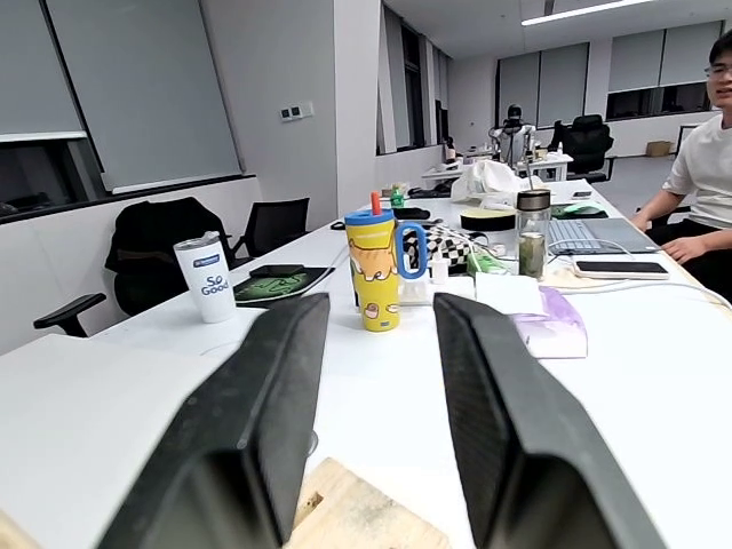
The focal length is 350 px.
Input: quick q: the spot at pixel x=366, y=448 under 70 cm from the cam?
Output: Yes
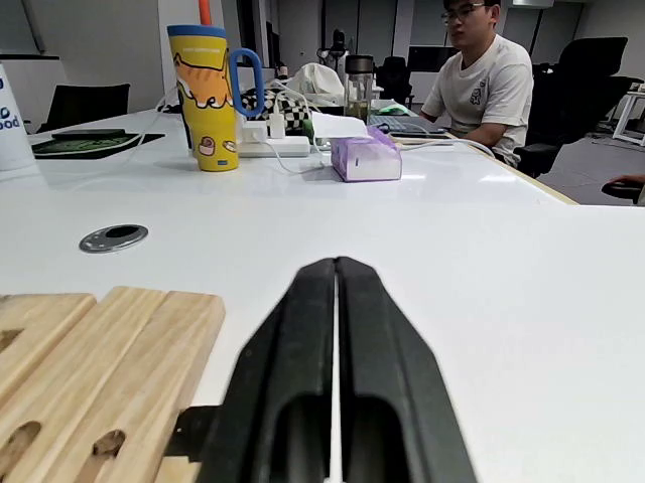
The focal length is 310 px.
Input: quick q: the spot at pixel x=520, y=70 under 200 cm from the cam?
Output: Yes
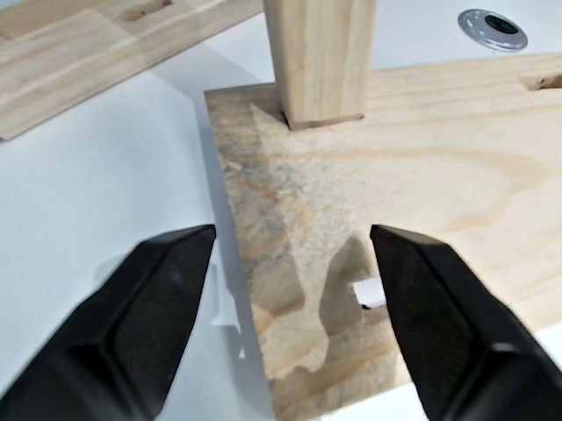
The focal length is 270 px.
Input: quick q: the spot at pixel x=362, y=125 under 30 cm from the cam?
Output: Yes
